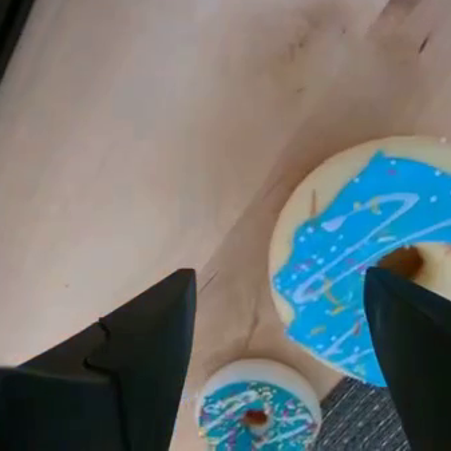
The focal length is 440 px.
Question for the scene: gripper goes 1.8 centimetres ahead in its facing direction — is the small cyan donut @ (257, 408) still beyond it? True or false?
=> true
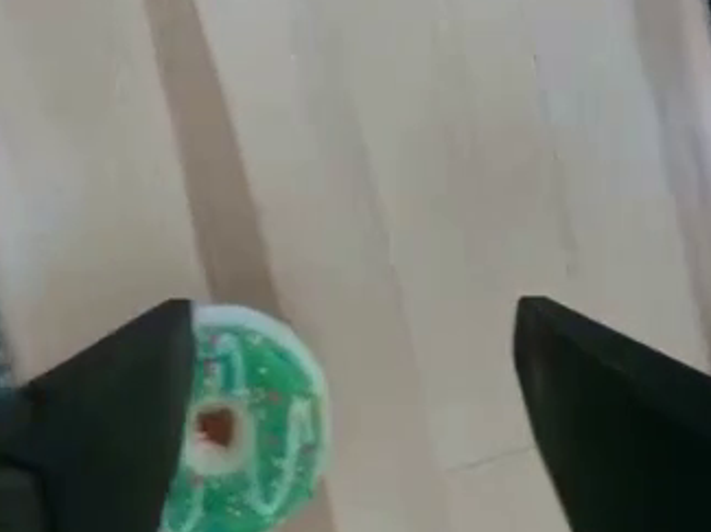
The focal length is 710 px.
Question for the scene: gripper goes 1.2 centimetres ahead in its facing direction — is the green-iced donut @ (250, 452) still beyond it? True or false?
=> true
